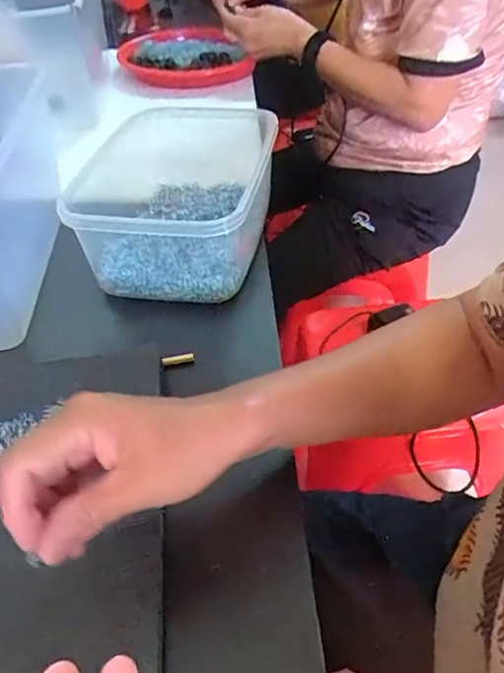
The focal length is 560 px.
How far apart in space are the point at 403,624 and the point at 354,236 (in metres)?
0.694

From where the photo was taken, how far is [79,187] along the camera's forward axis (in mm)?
618

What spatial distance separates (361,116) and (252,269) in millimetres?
552

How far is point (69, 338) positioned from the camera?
19.98 inches

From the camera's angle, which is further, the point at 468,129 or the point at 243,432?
the point at 468,129

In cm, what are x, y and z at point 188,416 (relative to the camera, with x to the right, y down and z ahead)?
(-3.4, 4.3, 29.8)

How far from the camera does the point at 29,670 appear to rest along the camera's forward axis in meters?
0.291

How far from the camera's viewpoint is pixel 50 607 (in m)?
0.313

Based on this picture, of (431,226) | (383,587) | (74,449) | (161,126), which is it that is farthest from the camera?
(431,226)

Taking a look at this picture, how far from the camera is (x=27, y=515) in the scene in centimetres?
26.3

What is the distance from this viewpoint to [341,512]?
516mm

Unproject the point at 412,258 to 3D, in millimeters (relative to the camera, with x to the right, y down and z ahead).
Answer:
(306, -147, 1064)

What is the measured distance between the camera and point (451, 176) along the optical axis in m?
0.962

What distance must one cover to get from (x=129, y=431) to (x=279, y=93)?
784 millimetres

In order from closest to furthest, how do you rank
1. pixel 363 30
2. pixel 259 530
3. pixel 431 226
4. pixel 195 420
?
1. pixel 195 420
2. pixel 259 530
3. pixel 363 30
4. pixel 431 226

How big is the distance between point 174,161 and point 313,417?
1.392 ft

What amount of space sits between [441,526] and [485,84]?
709 millimetres

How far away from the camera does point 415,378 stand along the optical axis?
36.2cm

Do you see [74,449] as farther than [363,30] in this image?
No

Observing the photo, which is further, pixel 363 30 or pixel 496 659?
pixel 363 30

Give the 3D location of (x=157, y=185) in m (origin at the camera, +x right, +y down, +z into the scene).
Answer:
(-0.108, -0.173, 0.668)

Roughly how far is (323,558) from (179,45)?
3.101 feet

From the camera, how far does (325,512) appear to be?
511mm
